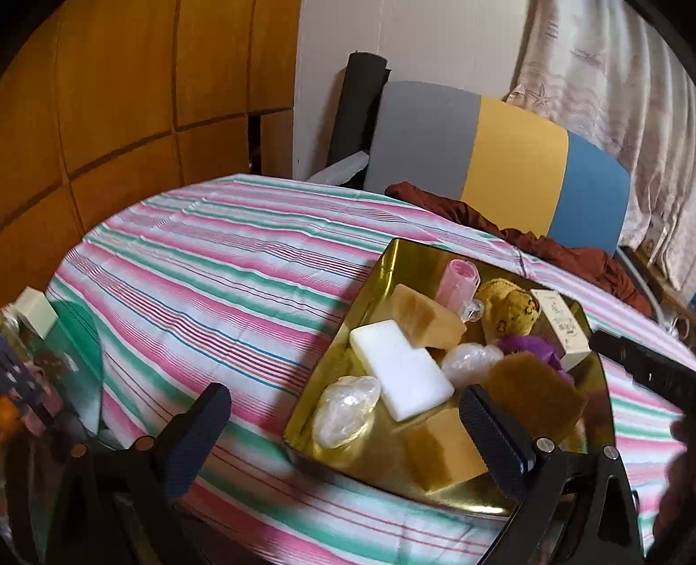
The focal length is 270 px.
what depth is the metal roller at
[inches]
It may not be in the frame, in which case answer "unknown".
unknown
Point to a flat white rectangular block, then give the depth in inches. It may not be in the frame, in which case answer "unknown".
(399, 366), 8.5 in
If I'm looking through this camera, how far away is the pink-and-green striped tablecloth near (204, 278)? [inches]
It may not be in the frame, in which case answer "unknown".
12.9 in
Locate a pink ribbed roller with one point. It may not be in the frame, in which case answer "unknown".
(459, 280)
Are the camera and the yellow knitted pouch separated by more than 12 in? True or false? It may not be in the frame, in which case answer "unknown".
False
